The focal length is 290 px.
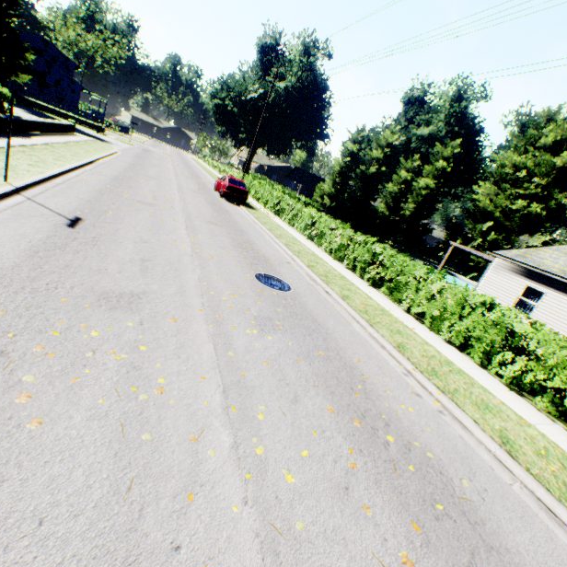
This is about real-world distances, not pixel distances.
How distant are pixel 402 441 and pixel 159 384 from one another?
3.46 metres

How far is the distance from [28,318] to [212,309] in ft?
8.91

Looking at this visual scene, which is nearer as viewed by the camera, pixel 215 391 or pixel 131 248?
pixel 215 391

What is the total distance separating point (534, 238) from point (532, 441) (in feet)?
134

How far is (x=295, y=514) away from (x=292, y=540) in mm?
220

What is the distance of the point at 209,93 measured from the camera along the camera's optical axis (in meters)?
49.8

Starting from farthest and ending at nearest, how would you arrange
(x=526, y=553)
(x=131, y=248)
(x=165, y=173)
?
(x=165, y=173), (x=131, y=248), (x=526, y=553)

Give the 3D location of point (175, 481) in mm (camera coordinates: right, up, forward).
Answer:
(-958, -1752, 2620)

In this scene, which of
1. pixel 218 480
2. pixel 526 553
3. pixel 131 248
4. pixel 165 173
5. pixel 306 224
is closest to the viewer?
pixel 218 480

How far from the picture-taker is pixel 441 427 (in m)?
5.01

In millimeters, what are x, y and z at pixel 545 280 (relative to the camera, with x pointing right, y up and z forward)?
(13236, 173, 14989)

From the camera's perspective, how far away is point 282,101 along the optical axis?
1716 inches

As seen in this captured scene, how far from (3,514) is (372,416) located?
13.7ft

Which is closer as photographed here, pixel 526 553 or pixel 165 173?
pixel 526 553

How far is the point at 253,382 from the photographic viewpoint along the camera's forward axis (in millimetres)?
4227

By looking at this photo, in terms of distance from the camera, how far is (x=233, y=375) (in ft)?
13.8

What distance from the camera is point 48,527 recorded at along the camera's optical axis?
2.04m

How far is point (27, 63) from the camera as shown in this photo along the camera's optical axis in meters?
31.8

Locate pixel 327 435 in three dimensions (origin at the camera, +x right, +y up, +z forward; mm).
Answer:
(560, -1958, 3821)

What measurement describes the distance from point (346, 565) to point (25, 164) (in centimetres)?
1343

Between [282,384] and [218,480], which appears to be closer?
[218,480]

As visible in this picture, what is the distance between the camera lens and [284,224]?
2082 cm

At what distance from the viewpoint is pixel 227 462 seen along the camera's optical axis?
9.75 feet
